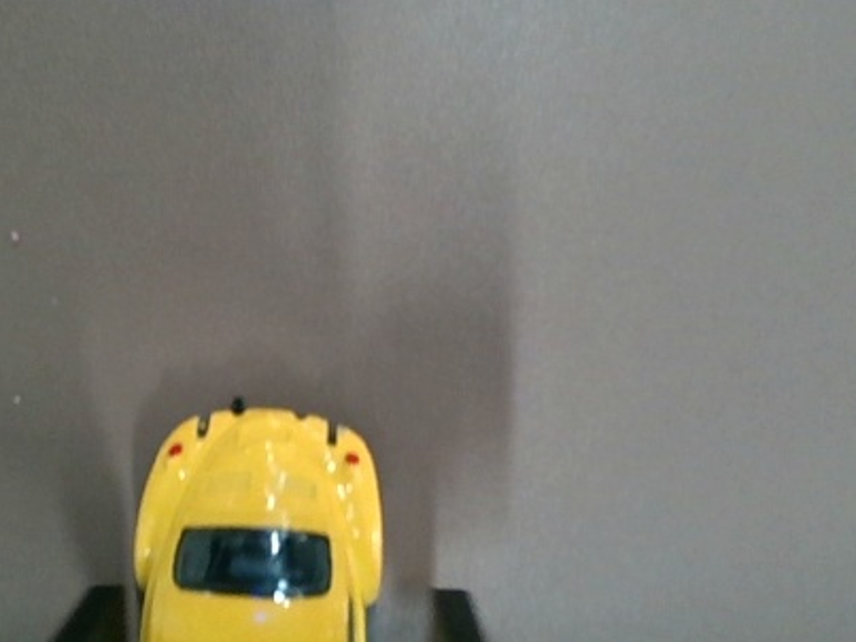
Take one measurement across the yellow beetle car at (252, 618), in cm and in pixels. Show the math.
Physical size: about 3.8 cm
Edges: (144, 617), (365, 621)
Size in pixels = sqrt((365 - 144)^2 + (621 - 617)^2) = 221 px
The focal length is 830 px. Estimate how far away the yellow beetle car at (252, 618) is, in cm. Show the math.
Distance from the camera = focal length * physical size / size in pixels = 830 * 3.8 / 221 = 14.3 cm
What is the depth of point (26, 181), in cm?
16.0
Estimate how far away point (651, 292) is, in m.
0.165
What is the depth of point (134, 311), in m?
0.164
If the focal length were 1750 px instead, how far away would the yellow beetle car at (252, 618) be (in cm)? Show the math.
Distance from the camera = focal length * physical size / size in pixels = 1750 * 3.8 / 221 = 30.1 cm
